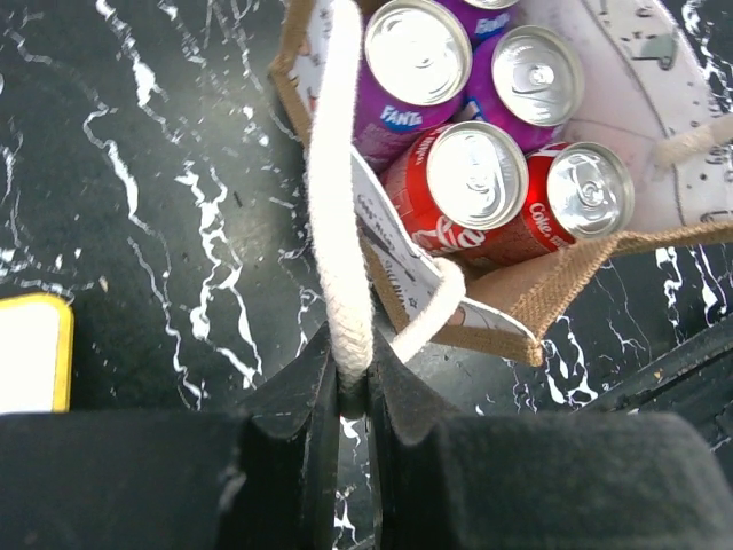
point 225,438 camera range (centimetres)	3.2
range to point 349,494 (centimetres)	30.8
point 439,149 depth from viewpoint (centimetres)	21.5
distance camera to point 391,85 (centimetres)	20.9
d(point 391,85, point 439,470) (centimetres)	20.6
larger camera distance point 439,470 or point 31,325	point 31,325
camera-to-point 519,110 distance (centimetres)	22.5
